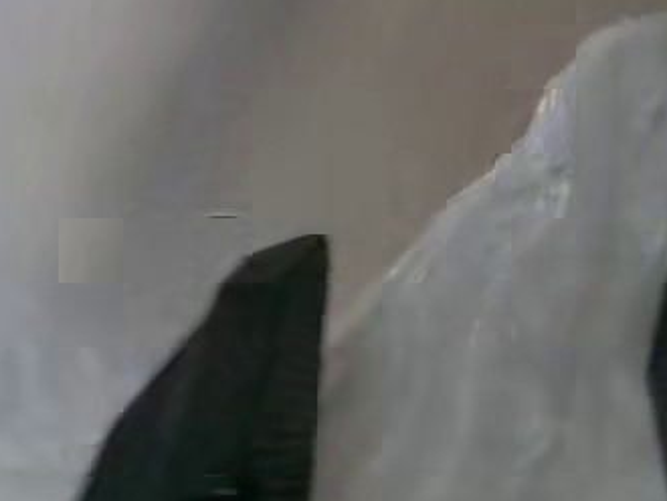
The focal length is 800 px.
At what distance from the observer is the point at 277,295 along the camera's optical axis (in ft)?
0.26

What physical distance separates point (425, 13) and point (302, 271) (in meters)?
0.13

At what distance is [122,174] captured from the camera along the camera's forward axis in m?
0.27

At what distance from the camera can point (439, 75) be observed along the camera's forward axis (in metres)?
0.19

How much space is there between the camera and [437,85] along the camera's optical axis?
0.19 metres

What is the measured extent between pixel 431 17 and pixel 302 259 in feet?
0.41

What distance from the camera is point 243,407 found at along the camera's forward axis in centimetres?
6.8

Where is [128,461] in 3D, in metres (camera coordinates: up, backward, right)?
(-0.017, -0.068, -0.017)

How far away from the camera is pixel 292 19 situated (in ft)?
0.75

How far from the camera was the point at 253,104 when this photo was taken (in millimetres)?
234

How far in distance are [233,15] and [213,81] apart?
0.85 inches

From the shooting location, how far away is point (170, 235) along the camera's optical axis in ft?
0.82

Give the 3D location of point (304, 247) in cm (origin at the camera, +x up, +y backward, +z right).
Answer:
(0.0, -9.1, -0.3)

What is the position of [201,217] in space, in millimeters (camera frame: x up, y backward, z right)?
(10, -243, -40)

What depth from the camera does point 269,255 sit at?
90 mm

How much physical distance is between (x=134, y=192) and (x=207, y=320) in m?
0.20
